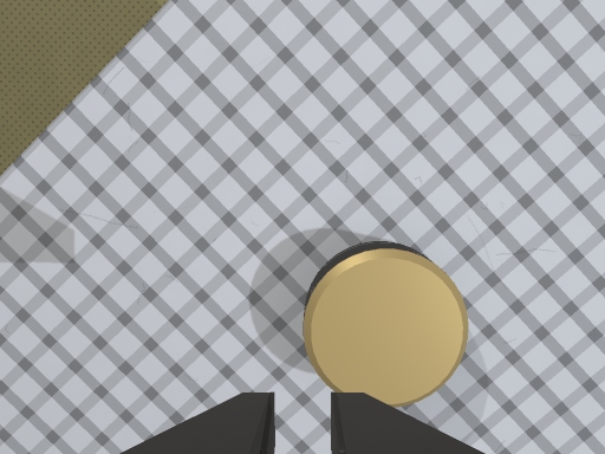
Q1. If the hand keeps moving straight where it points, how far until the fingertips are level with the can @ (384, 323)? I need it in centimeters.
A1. 10.1 cm

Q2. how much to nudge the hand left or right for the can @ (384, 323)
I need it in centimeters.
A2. right: 4.1 cm

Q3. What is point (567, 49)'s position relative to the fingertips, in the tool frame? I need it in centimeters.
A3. right: 14.3 cm, up: 14.3 cm and forward: 12.8 cm

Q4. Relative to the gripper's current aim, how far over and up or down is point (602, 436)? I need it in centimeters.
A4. right: 17.7 cm and down: 7.8 cm

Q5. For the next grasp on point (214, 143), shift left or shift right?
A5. left

